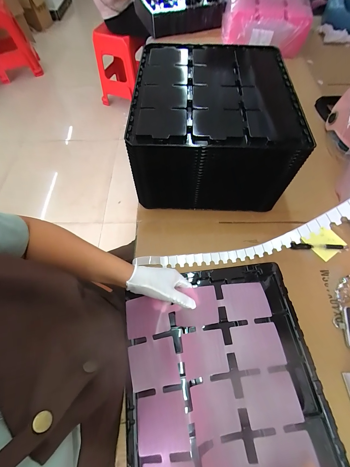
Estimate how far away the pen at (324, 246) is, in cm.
50.9
